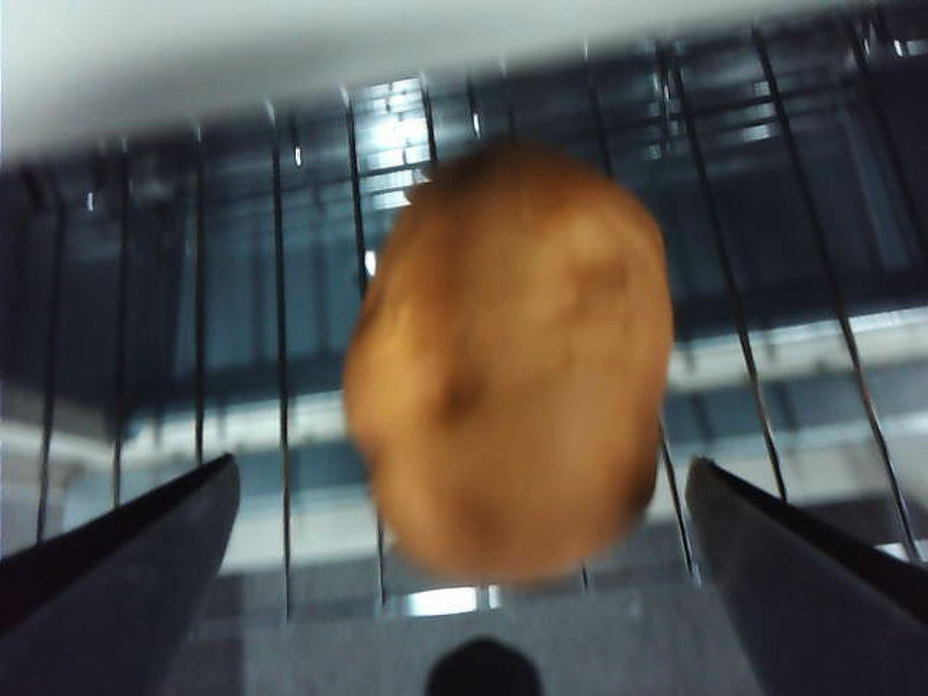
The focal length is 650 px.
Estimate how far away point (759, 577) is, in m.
0.11
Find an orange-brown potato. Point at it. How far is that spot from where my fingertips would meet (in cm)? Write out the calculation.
Where the fingertips would meet: at (475, 472), depth ≈ 13.4 cm
Orange-brown potato: at (511, 351), depth ≈ 10.8 cm
Forward = object depth − fingertip depth = 10.8 − 13.4 = -2.6 cm
Right of the fingertips ≈ 0.6 cm
Down from the fingertips ≈ -2.5 cm
Distance = √(forward² + right² + down²) = √((-2.6)² + 0.6² + (-2.5)²) = 3.7 cm
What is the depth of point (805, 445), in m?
0.21
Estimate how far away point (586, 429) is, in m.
0.11
